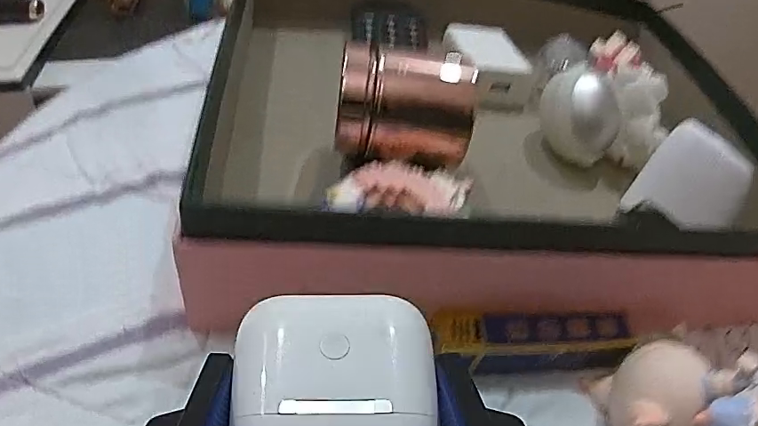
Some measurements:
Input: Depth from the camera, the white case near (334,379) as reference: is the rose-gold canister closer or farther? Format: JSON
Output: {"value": "farther"}
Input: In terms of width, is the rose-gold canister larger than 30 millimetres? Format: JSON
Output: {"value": true}
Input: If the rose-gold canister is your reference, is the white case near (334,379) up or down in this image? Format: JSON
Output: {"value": "down"}
